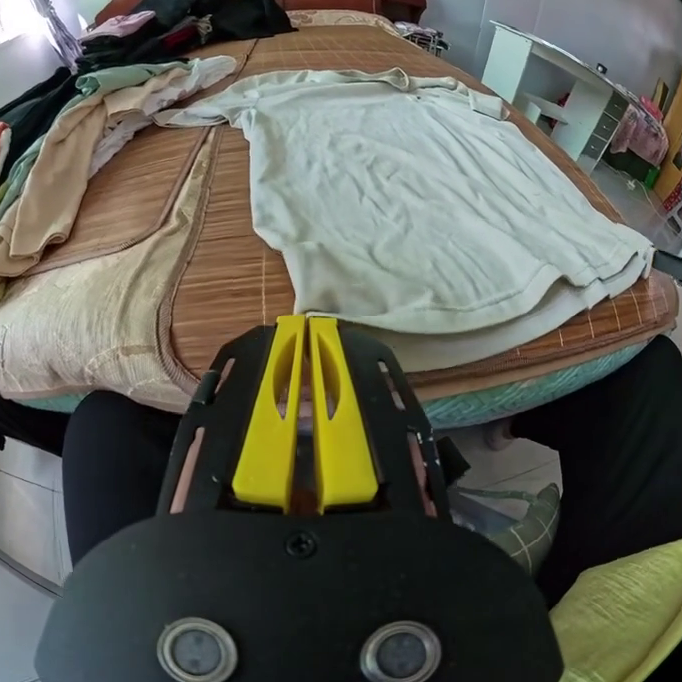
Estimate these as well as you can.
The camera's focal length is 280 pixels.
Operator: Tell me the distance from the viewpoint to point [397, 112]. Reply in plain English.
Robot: In this image, the depth of point [397, 112] is roughly 42.8 centimeters.
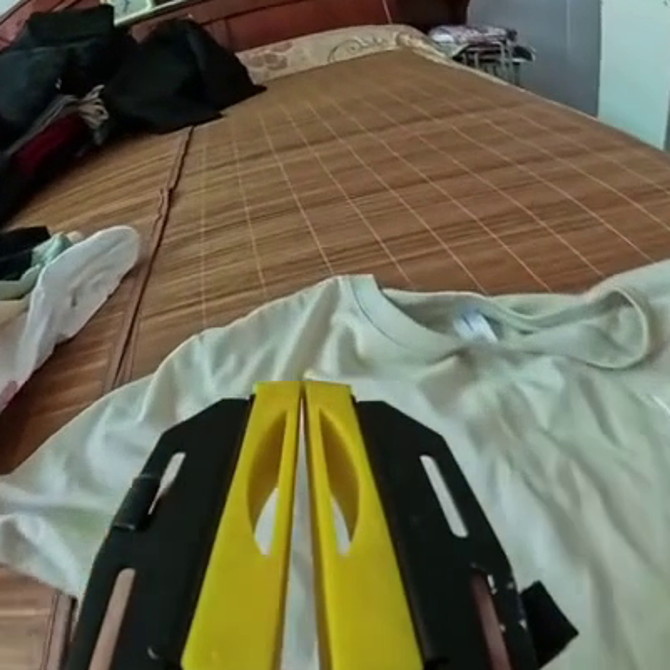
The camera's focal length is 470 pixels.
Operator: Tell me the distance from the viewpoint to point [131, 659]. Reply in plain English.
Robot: In this image, the depth of point [131, 659] is roughly 5.3 centimeters.
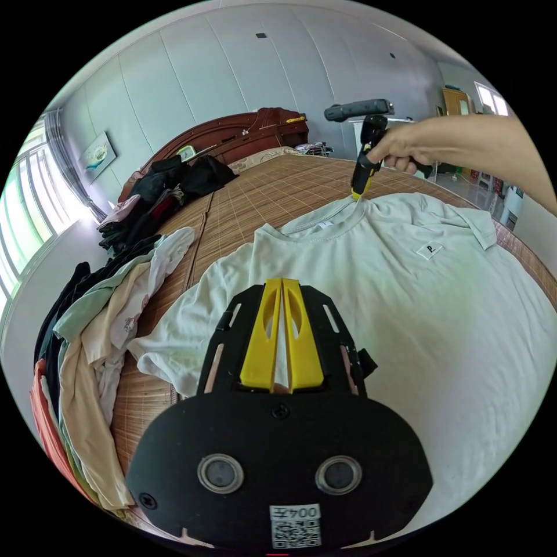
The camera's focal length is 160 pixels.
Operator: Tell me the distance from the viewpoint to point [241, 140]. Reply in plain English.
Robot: In this image, the depth of point [241, 140] is roughly 122.2 centimeters.
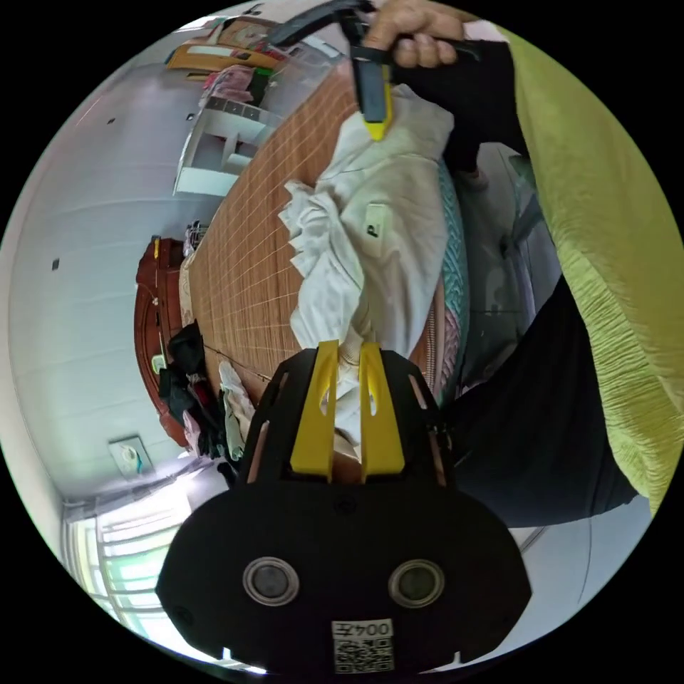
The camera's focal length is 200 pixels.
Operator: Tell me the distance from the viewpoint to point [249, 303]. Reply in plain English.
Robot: In this image, the depth of point [249, 303] is roughly 58.9 centimeters.
